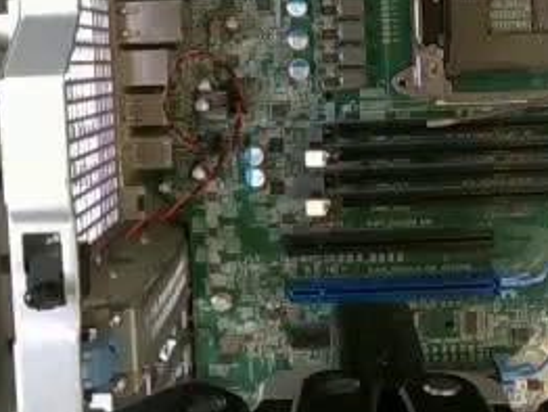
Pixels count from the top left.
I want to know how far the spot at (302, 212) is from the socket located at (511, 9).

0.127 metres

Kindly provide the distance between the spot at (375, 226) and the spot at (281, 153).

0.052 metres

Camera distance of the socket located at (511, 9)?

0.344 metres

